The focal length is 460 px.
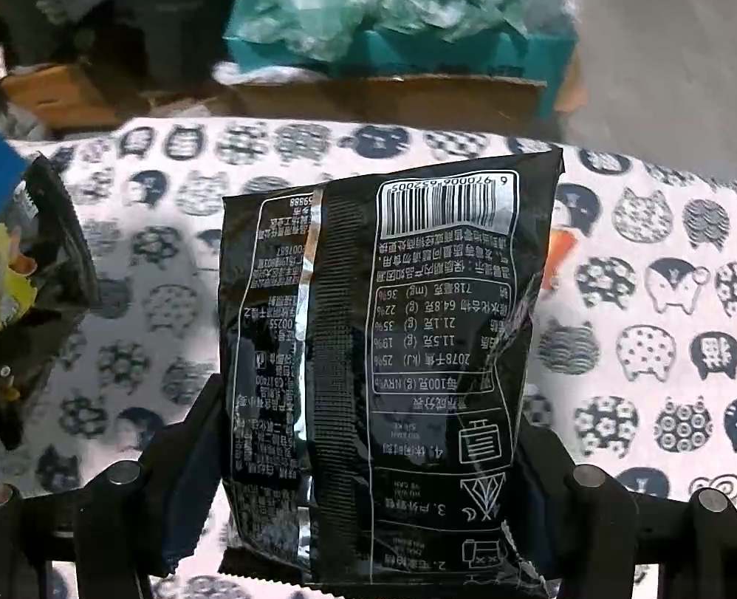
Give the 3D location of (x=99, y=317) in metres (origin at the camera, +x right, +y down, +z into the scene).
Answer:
(-0.191, 0.015, 0.285)

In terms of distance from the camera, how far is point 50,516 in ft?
0.209

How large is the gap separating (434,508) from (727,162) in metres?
0.999

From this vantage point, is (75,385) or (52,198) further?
(75,385)

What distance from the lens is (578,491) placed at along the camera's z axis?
0.071 metres

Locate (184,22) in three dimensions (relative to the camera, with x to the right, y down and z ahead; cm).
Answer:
(-18.2, -27.2, 36.4)

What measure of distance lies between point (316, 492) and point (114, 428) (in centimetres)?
23.5

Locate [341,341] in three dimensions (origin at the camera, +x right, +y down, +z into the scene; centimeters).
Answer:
(-0.5, 0.9, 9.3)

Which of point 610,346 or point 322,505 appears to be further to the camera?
point 610,346

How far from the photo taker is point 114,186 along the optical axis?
0.316 metres

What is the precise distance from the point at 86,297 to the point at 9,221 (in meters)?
0.061

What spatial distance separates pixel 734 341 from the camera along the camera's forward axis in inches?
8.84

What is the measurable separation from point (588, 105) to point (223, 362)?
0.904 m

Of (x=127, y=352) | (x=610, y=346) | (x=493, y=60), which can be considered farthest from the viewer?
(x=493, y=60)

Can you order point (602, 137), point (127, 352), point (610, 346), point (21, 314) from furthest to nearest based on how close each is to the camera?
1. point (602, 137)
2. point (127, 352)
3. point (610, 346)
4. point (21, 314)

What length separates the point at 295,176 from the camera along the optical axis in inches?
11.97

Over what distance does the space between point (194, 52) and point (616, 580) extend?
0.506m

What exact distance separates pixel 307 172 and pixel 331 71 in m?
0.178

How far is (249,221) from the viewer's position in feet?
0.366

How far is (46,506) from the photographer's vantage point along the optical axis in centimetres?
6.6

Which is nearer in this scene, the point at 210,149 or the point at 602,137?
the point at 210,149

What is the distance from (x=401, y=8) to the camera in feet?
1.092

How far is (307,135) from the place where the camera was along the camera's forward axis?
0.992ft
